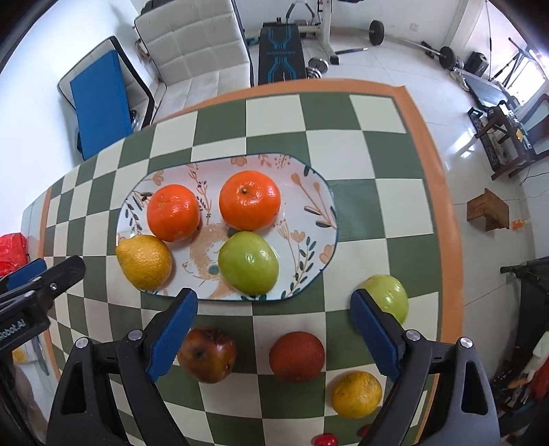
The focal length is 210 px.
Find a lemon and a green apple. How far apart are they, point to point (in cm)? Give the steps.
Lemon: at (143, 257), depth: about 18.2 cm
Green apple: at (248, 263), depth: about 17.9 cm
Difference across the image: about 10.8 cm
Depth difference = 18.2 - 17.9 = 0.3 cm
Straight-line distance = sqrt(difference across the image^2 + depth difference^2) = sqrt(10.8^2 + 0.3^2) = 10.8 cm
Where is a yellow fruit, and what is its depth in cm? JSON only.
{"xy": [357, 395], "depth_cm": 15.6}
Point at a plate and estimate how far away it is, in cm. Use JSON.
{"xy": [302, 236], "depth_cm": 22.5}
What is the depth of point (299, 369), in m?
0.16
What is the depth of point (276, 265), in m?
0.19
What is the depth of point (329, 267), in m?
0.23
